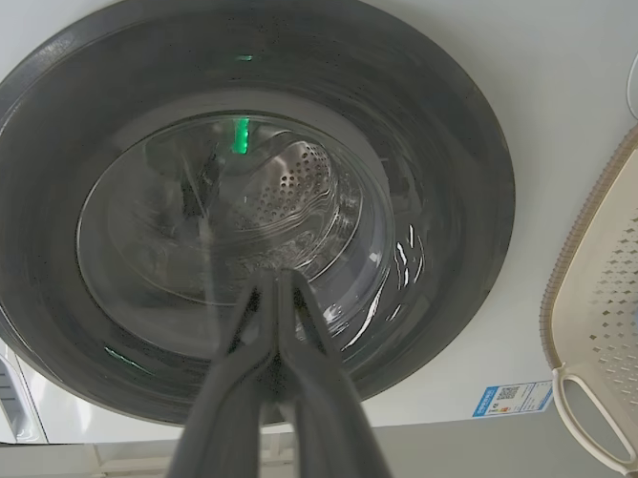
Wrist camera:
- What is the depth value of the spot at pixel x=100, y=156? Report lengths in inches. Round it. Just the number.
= 13
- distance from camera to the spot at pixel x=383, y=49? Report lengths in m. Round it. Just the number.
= 0.31
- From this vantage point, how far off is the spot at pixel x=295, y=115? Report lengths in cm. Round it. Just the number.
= 36
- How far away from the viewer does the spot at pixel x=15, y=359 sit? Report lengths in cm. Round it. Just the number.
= 46
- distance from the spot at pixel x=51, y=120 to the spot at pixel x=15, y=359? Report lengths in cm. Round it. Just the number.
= 30
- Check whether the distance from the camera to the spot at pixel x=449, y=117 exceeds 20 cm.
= Yep.
